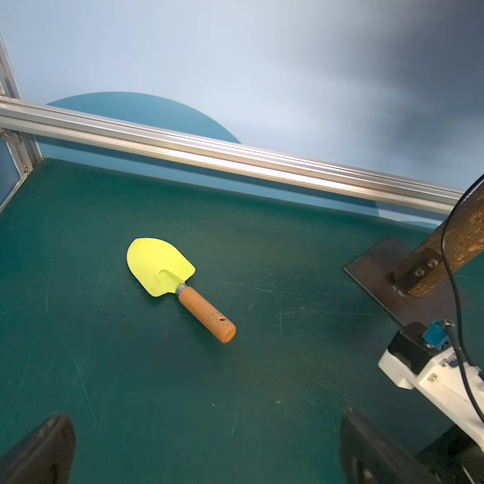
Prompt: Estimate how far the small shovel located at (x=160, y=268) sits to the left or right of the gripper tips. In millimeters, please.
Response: Roughly 60 millimeters to the left for the small shovel located at (x=160, y=268).

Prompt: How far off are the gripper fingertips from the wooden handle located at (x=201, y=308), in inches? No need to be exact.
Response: roughly 8 inches

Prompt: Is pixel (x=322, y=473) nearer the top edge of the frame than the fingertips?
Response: No.

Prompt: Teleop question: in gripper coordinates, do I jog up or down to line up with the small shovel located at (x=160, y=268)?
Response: To aim directly at the small shovel located at (x=160, y=268), the end effector must shift, in its own frame, down.

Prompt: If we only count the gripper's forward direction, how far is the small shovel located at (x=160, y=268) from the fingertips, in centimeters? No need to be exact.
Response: Approximately 25 centimeters.

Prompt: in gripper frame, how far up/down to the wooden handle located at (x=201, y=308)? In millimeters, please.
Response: The TCP, moving up or down in the tool frame to center on the wooden handle located at (x=201, y=308), needs to go 98 millimeters down.

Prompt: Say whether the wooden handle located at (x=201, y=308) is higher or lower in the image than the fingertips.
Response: The wooden handle located at (x=201, y=308) is higher in the image.

